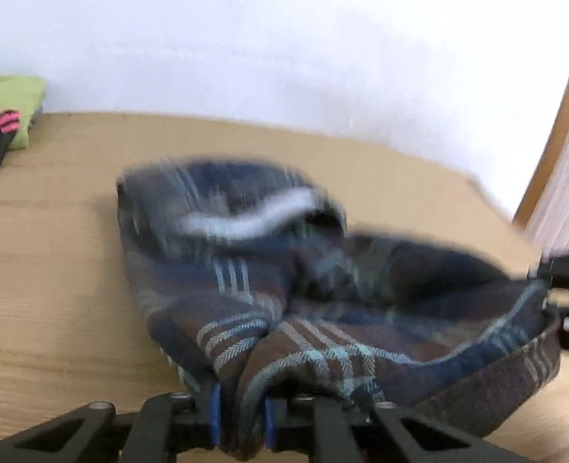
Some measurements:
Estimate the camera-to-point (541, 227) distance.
134.2 centimetres.
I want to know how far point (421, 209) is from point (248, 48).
55.7 centimetres.
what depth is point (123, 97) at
85.6 centimetres.
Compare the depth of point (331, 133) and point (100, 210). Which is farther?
Point (331, 133).
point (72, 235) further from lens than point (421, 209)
No.
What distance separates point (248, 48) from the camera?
85.1 centimetres.
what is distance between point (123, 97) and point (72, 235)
57.8 centimetres.
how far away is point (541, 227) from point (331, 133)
106.8 centimetres.
